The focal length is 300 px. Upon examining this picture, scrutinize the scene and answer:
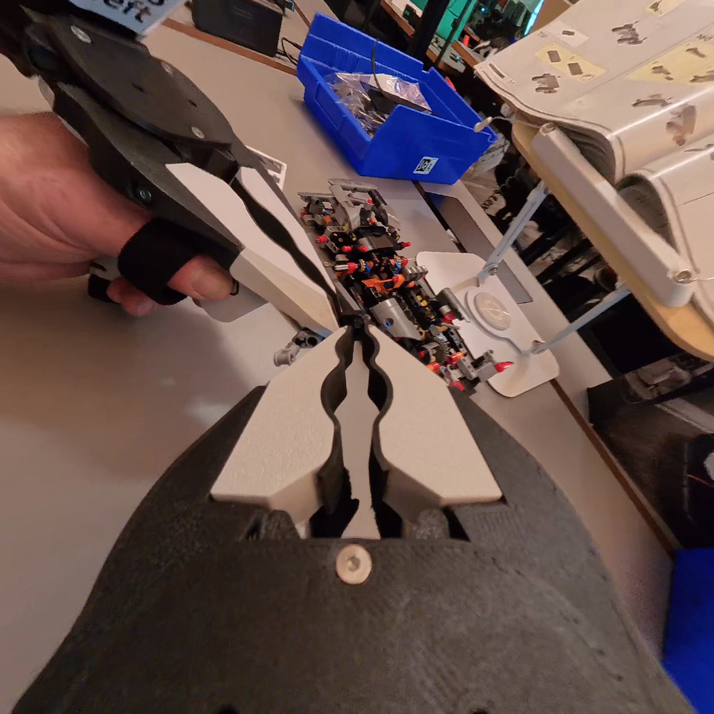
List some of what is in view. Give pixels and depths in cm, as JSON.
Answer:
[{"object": "white stand", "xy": [491, 317], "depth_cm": 40.1}, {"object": "instruction book", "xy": [618, 77], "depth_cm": 29.6}]

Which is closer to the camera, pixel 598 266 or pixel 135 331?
pixel 135 331

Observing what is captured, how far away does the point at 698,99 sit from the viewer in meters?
0.242

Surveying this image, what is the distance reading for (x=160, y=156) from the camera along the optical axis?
116 millimetres

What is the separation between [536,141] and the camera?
1.017 ft

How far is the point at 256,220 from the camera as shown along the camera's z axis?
0.158 meters

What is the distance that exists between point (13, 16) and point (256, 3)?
1.749ft

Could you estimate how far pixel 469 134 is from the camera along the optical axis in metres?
0.491

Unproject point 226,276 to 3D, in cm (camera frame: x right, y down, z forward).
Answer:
(-6.2, -3.8, 14.3)

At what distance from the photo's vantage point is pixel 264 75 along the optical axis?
485 mm

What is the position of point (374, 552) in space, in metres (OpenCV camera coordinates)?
(0.003, 0.033, 0.051)

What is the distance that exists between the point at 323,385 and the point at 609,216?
30.5 centimetres

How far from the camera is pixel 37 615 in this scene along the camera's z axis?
13.1 centimetres

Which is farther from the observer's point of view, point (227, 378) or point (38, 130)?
point (227, 378)

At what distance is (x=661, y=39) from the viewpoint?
296 mm

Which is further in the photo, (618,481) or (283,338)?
(618,481)

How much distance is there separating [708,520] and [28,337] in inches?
25.00

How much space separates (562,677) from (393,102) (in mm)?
621
